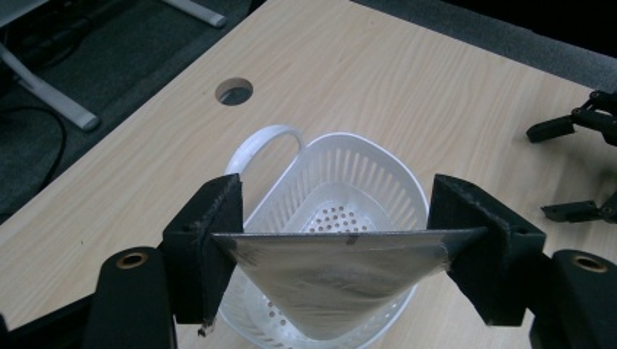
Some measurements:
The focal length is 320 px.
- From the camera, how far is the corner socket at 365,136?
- I can't see the corner socket here.
